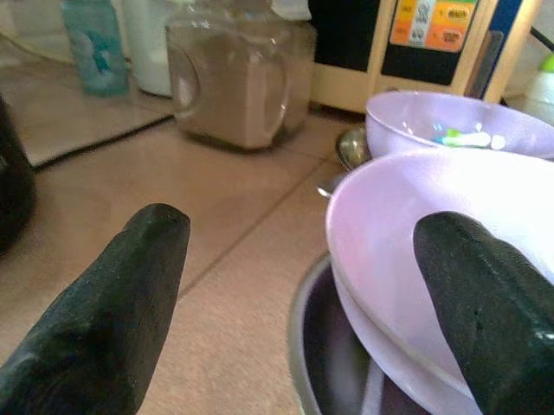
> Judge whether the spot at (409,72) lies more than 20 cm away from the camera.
Yep
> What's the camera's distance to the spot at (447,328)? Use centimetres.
8.2
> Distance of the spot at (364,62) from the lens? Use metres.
0.367
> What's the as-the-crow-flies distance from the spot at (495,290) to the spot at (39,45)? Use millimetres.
687
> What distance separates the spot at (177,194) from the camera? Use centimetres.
27.5
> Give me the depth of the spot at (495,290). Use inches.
2.6
